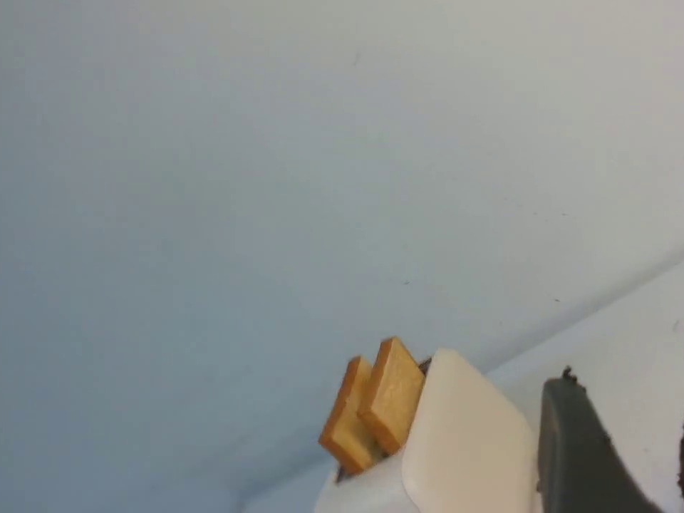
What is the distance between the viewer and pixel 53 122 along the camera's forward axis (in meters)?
0.729

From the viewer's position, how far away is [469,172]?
0.693 metres

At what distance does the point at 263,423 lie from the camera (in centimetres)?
86.7

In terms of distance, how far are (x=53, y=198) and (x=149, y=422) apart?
0.328 metres

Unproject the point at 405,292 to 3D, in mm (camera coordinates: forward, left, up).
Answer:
(760, -75, -43)

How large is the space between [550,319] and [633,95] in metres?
0.263

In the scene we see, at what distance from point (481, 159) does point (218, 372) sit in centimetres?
42.9

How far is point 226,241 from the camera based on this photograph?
763 millimetres

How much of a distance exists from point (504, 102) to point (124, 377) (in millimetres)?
591

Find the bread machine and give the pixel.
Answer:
[459,442]

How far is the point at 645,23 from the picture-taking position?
24.17 inches

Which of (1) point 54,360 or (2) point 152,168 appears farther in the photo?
(1) point 54,360

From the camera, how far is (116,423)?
90.4 cm

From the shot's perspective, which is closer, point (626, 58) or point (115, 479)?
point (626, 58)

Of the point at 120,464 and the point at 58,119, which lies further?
the point at 120,464

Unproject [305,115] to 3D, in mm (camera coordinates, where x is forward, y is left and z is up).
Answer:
(689, 38, 149)

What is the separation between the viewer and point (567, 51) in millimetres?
632

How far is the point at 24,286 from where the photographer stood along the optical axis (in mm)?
821
